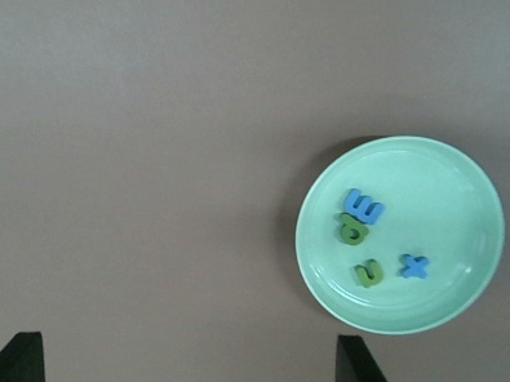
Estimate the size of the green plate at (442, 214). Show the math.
True size ≈ 19.9 cm
Edge pixels: (296, 235), (504, 235)
Apparent size = 504 − 296 = 208 px
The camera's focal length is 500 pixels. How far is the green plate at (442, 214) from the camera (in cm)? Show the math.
Depth = focal length × true size / apparent size = 500 × 19.9 / 208 = 47.8 cm
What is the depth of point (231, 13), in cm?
47.8
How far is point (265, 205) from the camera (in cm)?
51.1
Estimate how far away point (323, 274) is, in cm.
50.9
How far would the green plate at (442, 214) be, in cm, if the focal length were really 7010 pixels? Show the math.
Depth = focal length × true size / apparent size = 7010 × 19.9 / 208 = 670.7 cm
